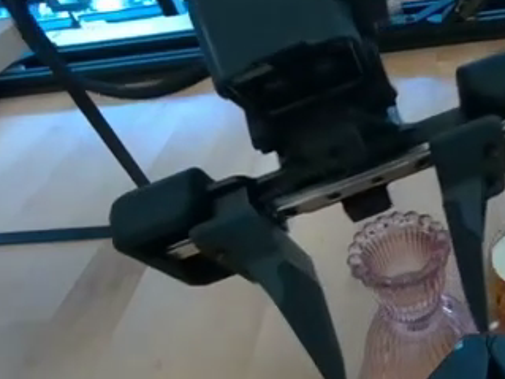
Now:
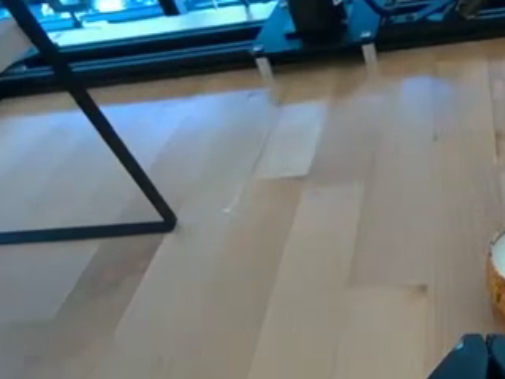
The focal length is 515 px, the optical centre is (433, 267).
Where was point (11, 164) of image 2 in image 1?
[9, 164]
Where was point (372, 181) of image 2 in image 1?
hidden
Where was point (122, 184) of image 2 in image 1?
[121, 185]
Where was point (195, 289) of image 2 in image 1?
[194, 290]
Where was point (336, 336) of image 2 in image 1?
hidden
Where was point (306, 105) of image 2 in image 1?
hidden
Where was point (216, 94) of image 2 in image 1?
[215, 94]
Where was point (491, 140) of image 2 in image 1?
hidden
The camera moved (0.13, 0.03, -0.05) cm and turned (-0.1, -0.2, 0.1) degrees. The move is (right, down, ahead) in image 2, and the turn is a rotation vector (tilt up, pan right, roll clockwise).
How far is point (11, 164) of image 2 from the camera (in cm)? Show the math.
In image 1: (9, 164)
Lens distortion: too large to triangulate
Depth ~ 45.3 cm
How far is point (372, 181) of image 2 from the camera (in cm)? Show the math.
In image 1: hidden, so can't triangulate
Depth ~ 36.8 cm
